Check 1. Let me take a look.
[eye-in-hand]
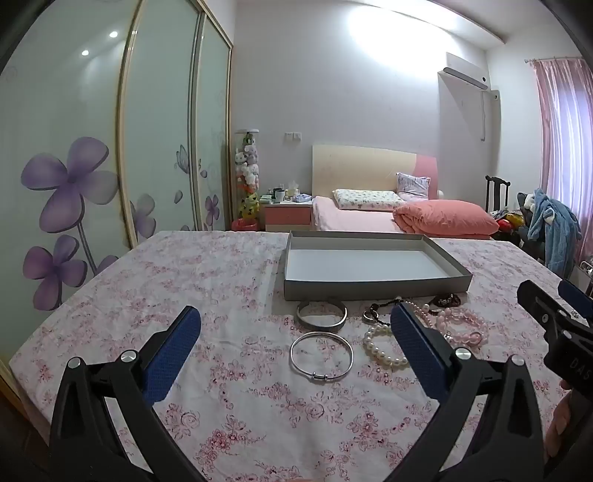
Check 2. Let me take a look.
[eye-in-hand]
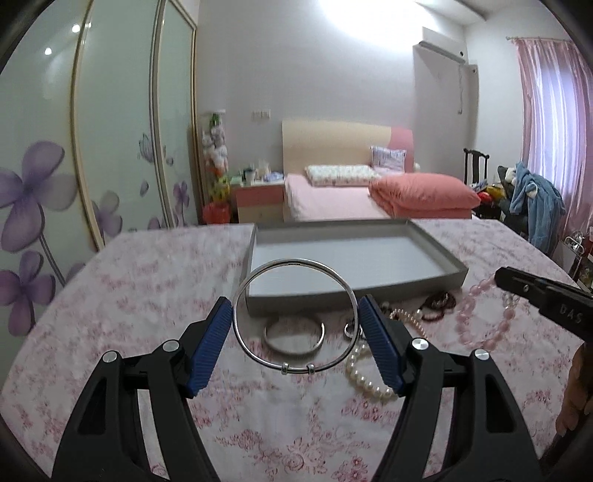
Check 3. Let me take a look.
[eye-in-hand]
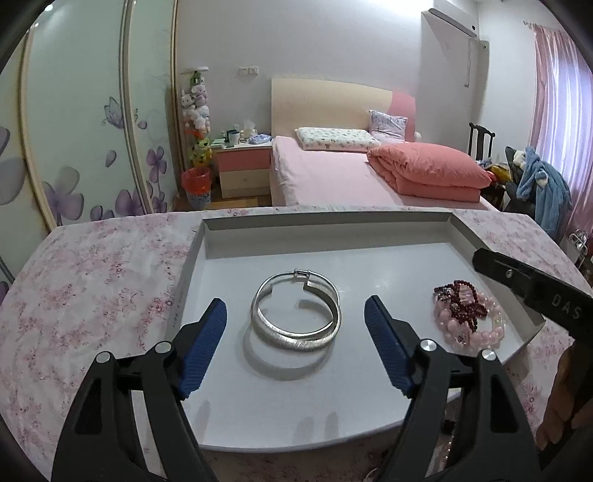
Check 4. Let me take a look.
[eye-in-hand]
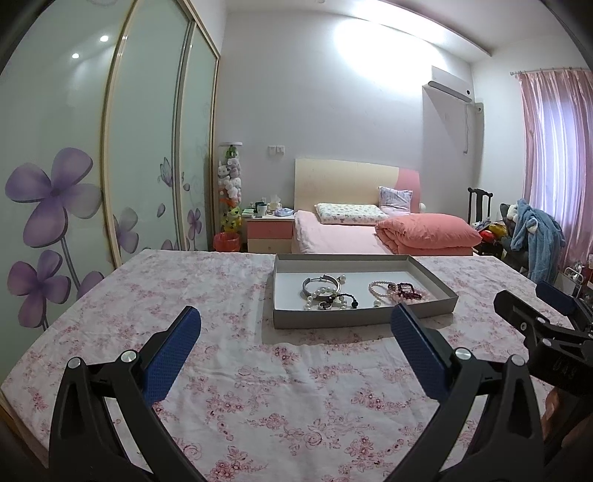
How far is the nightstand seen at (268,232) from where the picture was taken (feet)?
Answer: ~7.2 feet
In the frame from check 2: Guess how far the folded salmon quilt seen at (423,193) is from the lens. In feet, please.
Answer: ~4.0 feet
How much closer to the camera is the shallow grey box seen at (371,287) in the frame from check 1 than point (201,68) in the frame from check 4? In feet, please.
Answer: 3.9 feet
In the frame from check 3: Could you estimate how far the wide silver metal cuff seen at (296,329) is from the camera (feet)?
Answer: ~0.6 feet
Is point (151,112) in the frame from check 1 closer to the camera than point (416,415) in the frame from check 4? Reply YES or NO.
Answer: NO
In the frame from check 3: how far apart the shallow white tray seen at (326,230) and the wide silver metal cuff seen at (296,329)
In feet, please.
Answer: ~0.4 feet
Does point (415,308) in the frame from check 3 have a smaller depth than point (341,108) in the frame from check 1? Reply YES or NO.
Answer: YES
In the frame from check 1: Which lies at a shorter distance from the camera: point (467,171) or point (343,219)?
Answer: point (343,219)
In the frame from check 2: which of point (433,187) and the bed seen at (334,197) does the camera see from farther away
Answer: the bed seen at (334,197)
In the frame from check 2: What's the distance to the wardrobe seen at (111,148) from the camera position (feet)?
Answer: ~2.6 feet
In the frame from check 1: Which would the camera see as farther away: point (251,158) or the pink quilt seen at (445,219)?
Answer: point (251,158)
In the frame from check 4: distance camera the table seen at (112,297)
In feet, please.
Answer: ~1.1 feet
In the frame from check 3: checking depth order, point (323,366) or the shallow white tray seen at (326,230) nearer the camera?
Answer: point (323,366)
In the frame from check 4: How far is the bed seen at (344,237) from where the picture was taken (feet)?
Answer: ~5.7 feet
